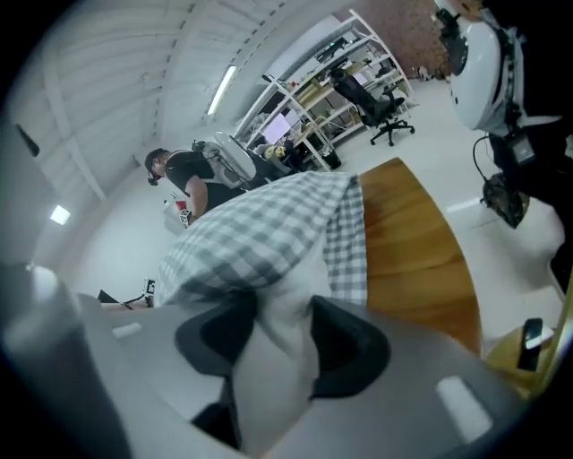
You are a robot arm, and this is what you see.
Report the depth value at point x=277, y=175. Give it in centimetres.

Maybe 169.3 centimetres.

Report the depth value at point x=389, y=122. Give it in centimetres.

Maybe 114.2 centimetres.

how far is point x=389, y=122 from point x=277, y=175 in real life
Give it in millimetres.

1540 millimetres

